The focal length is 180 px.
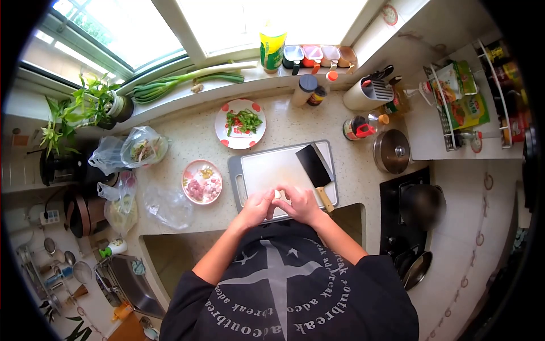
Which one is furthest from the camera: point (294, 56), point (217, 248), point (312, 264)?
point (294, 56)

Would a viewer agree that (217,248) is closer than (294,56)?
Yes

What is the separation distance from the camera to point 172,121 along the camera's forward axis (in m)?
0.680

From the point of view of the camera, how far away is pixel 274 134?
719mm

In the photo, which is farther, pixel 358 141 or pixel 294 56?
pixel 358 141

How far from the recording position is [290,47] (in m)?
0.508

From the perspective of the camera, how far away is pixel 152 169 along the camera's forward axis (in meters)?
0.703

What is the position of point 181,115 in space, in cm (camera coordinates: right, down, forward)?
(-37.6, -22.1, 67.4)

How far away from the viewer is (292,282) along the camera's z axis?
273mm

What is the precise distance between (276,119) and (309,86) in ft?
0.755

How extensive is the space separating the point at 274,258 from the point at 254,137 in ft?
1.534

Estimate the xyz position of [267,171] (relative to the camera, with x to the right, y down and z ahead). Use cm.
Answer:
(0.1, 1.8, 70.2)

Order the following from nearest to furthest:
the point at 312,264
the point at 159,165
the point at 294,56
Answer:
the point at 312,264 → the point at 294,56 → the point at 159,165

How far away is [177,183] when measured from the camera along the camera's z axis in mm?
713

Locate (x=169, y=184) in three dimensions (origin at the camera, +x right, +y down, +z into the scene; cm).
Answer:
(-44.6, 8.0, 70.2)

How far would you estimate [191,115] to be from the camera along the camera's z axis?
0.687 m

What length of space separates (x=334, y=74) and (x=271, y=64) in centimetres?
20.0

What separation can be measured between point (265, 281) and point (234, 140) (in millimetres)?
538

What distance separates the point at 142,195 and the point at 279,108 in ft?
2.507

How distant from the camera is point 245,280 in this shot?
0.979ft

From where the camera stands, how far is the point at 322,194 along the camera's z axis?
683 mm

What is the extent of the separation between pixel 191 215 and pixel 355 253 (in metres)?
0.647
